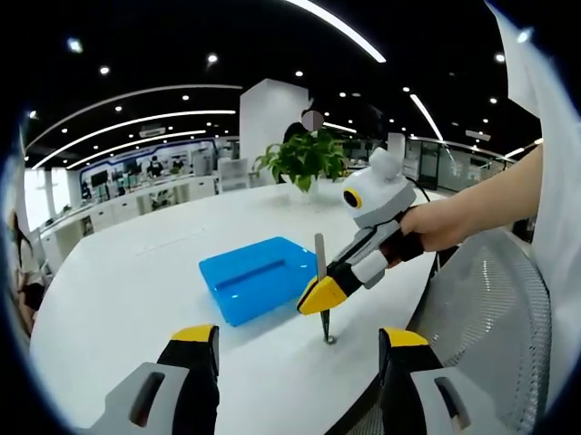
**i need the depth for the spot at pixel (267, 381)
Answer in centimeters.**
15.7 centimeters

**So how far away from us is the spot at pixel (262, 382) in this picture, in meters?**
0.156 meters

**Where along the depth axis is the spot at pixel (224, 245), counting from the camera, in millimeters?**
460 millimeters

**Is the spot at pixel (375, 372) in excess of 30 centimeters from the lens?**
no

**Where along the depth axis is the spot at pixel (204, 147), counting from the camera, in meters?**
4.339 meters

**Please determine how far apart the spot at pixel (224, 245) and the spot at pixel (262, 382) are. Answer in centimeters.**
36.5 centimeters

